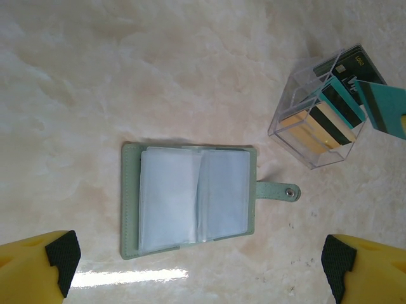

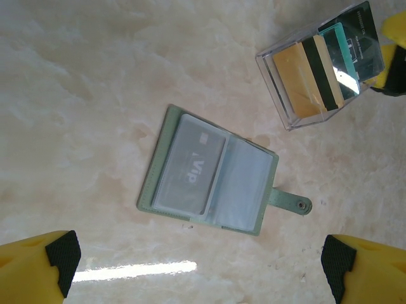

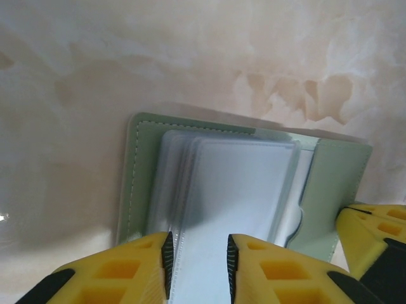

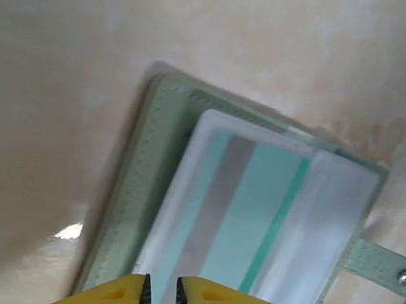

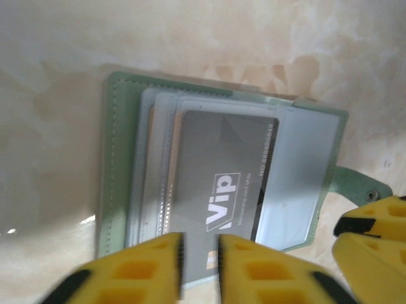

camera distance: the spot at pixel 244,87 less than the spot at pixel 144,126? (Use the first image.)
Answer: no
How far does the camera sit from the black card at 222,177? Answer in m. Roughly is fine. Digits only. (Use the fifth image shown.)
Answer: 0.12
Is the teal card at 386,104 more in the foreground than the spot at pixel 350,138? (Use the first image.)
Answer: yes
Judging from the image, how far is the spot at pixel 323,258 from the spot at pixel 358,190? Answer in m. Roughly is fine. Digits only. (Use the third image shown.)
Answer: 0.06
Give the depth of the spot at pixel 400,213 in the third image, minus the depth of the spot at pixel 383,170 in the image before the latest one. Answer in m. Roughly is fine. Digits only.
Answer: -0.06
